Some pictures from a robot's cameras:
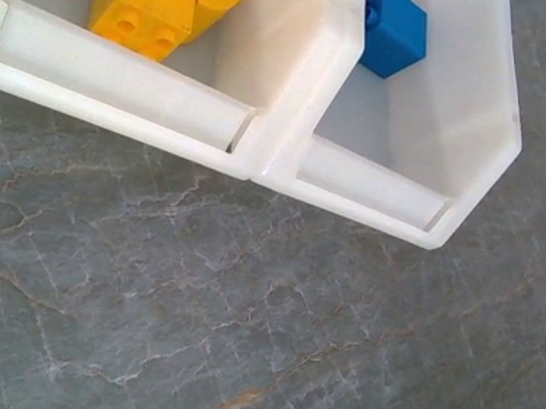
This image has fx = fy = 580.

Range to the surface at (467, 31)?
31.9 centimeters, roughly.
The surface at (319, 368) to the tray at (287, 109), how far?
approx 12.4 centimeters
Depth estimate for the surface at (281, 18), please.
The camera is 23.5 centimeters from the surface at (281, 18).
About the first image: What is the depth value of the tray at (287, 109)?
22.2 centimeters or so.
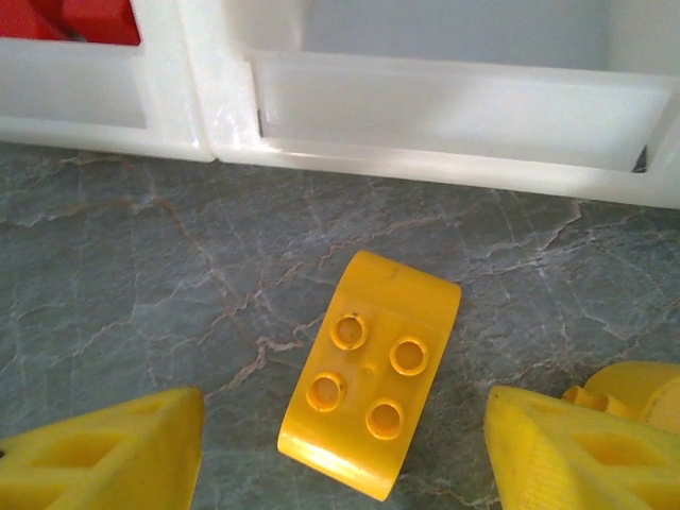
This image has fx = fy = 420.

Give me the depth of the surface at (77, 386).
The depth is 13.4 centimeters.
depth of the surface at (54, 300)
14.1 centimeters or so.
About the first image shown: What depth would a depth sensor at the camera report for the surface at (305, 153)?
The surface at (305, 153) sits about 23.6 centimeters away.
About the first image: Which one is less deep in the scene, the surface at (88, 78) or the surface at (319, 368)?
The closer one is the surface at (88, 78).
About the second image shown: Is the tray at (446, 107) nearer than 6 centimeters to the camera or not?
Nope.
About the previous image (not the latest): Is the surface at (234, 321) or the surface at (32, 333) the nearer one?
It looks like the surface at (32, 333) is nearer.
